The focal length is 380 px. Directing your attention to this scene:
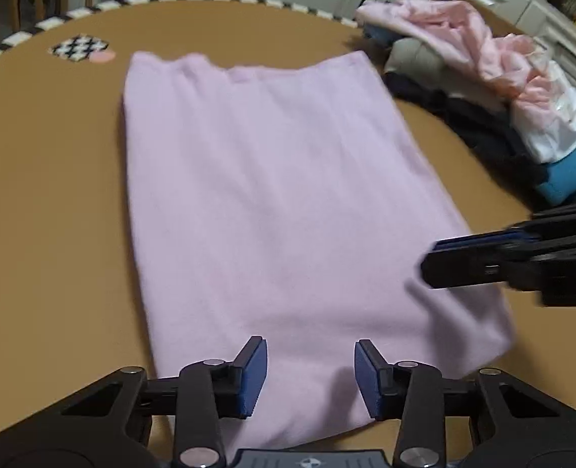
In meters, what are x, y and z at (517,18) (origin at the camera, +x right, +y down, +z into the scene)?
(0.720, -0.710, 0.905)

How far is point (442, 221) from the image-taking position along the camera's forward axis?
0.798 feet

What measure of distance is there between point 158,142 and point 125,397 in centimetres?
17.2

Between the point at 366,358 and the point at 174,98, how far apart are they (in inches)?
8.44

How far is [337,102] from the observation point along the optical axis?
11.46 inches

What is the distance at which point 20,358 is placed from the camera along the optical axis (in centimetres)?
13.7

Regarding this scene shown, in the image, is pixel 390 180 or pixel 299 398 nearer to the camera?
pixel 299 398

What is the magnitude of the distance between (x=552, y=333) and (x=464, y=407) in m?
0.245

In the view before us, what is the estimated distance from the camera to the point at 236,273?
184 millimetres

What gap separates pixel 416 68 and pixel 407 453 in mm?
462

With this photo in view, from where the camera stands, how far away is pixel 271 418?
142mm

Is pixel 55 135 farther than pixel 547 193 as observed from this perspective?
No

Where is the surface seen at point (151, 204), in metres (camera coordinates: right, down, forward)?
(-0.072, -0.016, 0.190)

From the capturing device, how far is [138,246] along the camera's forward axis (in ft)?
0.572

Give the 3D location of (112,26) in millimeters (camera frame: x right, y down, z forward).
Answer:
(-201, -235, 347)

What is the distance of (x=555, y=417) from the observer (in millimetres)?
59

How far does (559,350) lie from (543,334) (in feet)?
0.073

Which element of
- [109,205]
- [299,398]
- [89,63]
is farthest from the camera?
[89,63]

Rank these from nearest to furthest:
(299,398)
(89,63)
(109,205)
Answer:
(299,398) < (109,205) < (89,63)

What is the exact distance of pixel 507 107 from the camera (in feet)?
1.330

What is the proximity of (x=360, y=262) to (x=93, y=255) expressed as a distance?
0.148m

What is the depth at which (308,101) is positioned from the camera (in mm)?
284

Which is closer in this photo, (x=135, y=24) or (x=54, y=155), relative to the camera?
(x=54, y=155)
